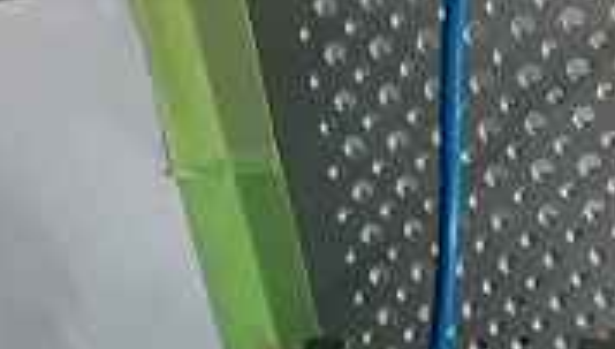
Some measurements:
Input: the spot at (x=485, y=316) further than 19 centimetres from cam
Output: Yes.
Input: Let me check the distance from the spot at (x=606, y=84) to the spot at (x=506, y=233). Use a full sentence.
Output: The Euclidean distance from the spot at (x=606, y=84) to the spot at (x=506, y=233) measures 7.6 centimetres.
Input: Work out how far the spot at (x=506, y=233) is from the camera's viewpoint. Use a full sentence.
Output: The distance between the lens and the spot at (x=506, y=233) is 44.4 centimetres.
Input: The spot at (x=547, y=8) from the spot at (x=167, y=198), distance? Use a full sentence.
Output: In the real scene, the spot at (x=547, y=8) and the spot at (x=167, y=198) are separated by 19.2 centimetres, point to point.
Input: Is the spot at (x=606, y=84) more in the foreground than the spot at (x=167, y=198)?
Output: Yes.
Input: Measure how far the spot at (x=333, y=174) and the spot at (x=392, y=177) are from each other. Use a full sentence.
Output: Measured in 3D, the distance from the spot at (x=333, y=174) to the spot at (x=392, y=177) is 2.7 centimetres.
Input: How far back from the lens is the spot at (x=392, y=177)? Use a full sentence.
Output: In camera coordinates, the spot at (x=392, y=177) has a depth of 45.3 centimetres.
